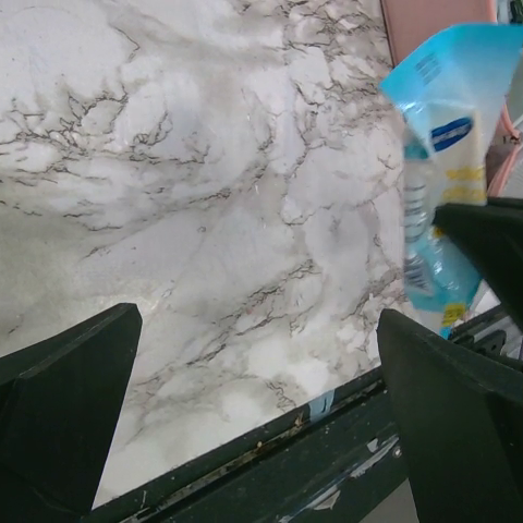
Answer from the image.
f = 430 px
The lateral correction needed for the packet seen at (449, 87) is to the right.
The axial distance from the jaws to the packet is 10.2 cm.
